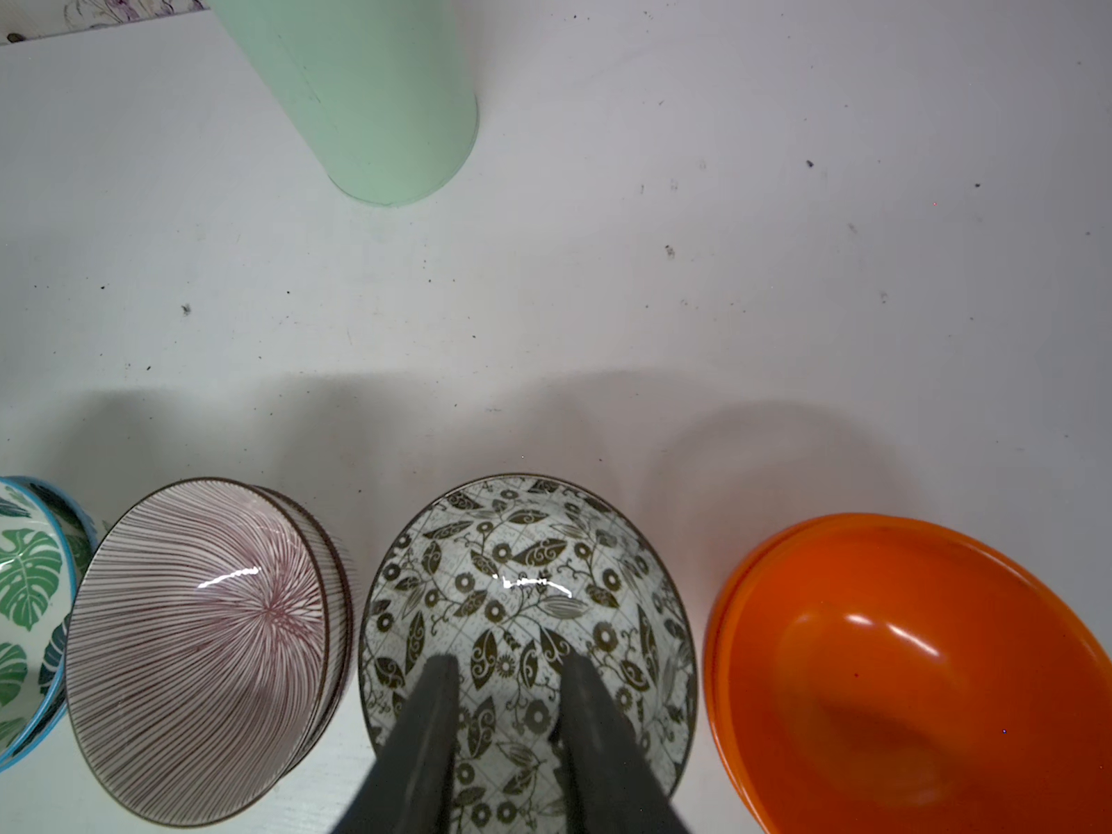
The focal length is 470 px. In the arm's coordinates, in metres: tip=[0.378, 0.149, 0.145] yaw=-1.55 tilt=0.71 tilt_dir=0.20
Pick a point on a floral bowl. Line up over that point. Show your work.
Floral bowl: pixel (520, 575)
Going straight down, the gripper lands at: (540, 602)
Gap right in the picture ≈ -0.008 m
Gap up in the picture ≈ 0.010 m
Picture right, in the arm's axes = (cos(yaw), sin(yaw)) = (cos(-1.55), sin(-1.55)) = (0.021, -1.000)
Picture up, in the arm's axes = (-sin(yaw), cos(yaw)) = (1.000, 0.021)
Move = gap right · picture right + gap up · picture up = -0.008 · (0.021, -1.000) + 0.010 · (1.000, 0.021) = (0.010, 0.008) m
New position = tip + move = (0.378, 0.149) + (0.010, 0.008) = (0.388, 0.157) m
Length of the move = √(0.010² + 0.008²) = 0.013 m
Lined up to begin with (within 0.02 m)? 0.013 < 0.02, so yes
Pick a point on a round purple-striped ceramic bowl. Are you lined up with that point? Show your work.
Round purple-striped ceramic bowl: pixel (210, 627)
Going straight down, the gripper lands at: (540, 602)
Gap right in the picture ≈ -0.150 m
Gap up in the picture ≈ -0.013 m
Picture right, in the arm's axes = (cos(yaw), sin(yaw)) = (cos(-1.55), sin(-1.55)) = (0.021, -1.000)
Picture up, in the arm's axes = (-sin(yaw), cos(yaw)) = (1.000, 0.021)
Move = gap right · picture right + gap up · picture up = -0.150 · (0.021, -1.000) + (-0.013) · (1.000, 0.021) = (-0.016, 0.150) m
New position = tip + move = (0.378, 0.149) + (-0.016, 0.150) = (0.362, 0.299) m
Length of the move = √((-0.016)² + 0.150²) = 0.151 m
Lined up (within 0.02 m)? 0.151 ≥ 0.02, so no
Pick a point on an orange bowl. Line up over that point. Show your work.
Orange bowl: pixel (919, 699)
Going straight down, the gripper lands at: (540, 602)
Gap right in the picture ≈ 0.143 m
Gap up in the picture ≈ -0.029 m
Picture right, in the arm's axes = (cos(yaw), sin(yaw)) = (cos(-1.55), sin(-1.55)) = (0.021, -1.000)
Picture up, in the arm's axes = (-sin(yaw), cos(yaw)) = (1.000, 0.021)
Move = gap right · picture right + gap up · picture up = 0.143 · (0.021, -1.000) + (-0.029) · (1.000, 0.021) = (-0.026, -0.144) m
New position = tip + move = (0.378, 0.149) + (-0.026, -0.144) = (0.352, 0.005) m
Length of the move = √((-0.026)² + (-0.144)²) = 0.146 m
Lined up to begin with (within 0.02 m)? 0.146 ≥ 0.02, so no
